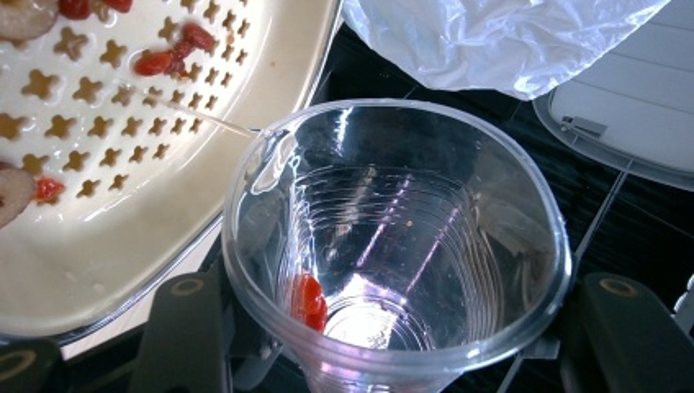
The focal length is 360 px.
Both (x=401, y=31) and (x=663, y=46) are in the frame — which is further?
(x=663, y=46)

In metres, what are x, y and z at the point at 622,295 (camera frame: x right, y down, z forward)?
(0.053, 0.019, 0.067)

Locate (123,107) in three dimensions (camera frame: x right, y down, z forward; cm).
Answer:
(-6.3, -2.5, 10.1)

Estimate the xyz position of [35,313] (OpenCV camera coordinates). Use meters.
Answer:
(-0.076, 0.029, 0.086)

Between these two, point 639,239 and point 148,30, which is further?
point 639,239

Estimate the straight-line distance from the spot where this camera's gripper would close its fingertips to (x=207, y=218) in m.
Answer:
0.07

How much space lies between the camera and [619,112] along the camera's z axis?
0.29 meters

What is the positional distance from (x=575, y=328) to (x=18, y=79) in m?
0.12

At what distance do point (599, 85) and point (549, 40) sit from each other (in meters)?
0.17

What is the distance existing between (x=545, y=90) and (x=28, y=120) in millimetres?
242

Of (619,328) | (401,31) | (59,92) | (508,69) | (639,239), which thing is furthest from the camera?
(639,239)

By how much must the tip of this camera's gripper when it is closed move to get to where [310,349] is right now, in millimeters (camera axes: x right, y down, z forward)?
(-16, 23, -45)

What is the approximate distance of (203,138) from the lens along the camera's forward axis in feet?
0.48

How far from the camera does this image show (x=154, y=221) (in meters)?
0.12

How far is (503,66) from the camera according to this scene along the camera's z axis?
209mm

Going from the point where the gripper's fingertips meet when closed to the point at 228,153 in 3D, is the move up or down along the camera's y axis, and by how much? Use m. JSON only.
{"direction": "up", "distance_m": 0.025}

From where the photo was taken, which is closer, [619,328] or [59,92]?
[619,328]

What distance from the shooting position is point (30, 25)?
0.07m

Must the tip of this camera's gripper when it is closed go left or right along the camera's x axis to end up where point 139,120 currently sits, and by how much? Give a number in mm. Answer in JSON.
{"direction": "left", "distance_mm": 73}

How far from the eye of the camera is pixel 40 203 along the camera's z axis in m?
0.09

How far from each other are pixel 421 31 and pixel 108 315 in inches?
8.28

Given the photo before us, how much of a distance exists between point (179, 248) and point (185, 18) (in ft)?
0.25

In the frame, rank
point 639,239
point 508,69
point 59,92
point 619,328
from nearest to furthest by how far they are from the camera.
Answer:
point 619,328 < point 59,92 < point 508,69 < point 639,239

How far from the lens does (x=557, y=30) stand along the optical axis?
170mm

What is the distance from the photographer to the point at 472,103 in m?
1.66

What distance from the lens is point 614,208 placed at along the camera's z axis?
60.99 inches

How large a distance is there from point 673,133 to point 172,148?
35.2 centimetres
